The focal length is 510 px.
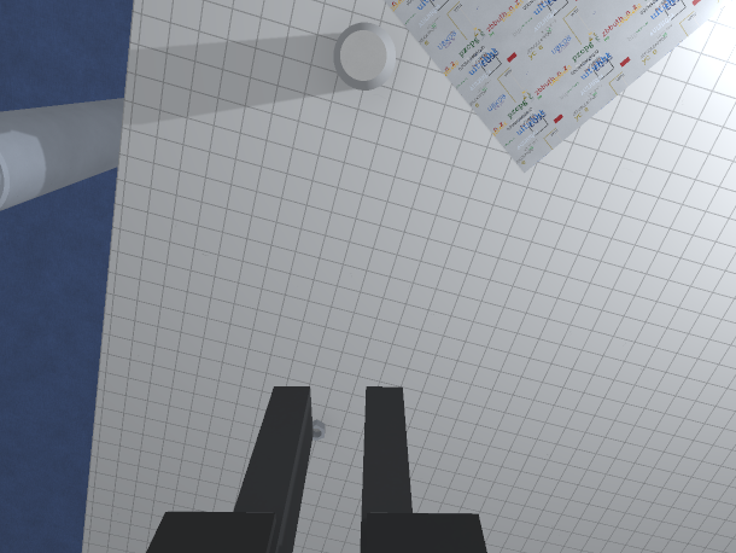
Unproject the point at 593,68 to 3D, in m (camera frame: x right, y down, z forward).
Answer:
(0.193, -0.179, 0.439)

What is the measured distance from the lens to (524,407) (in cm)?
57.1

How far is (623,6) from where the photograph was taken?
422mm

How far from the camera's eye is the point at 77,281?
131.6cm

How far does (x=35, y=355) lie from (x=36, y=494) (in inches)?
20.16

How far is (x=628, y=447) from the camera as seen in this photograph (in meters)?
0.590

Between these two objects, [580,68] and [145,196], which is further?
[145,196]

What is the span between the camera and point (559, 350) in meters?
0.544

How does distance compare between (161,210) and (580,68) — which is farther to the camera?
(161,210)

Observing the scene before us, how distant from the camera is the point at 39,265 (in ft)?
4.265

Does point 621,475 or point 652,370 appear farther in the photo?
point 621,475

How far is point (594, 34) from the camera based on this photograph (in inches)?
16.92

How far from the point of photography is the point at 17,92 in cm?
114.4

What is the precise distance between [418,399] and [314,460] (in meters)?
0.148

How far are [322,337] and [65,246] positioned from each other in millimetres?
1034

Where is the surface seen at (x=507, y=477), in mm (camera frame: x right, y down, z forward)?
(166, 239, 609)

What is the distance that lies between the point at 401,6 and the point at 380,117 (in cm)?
9.0
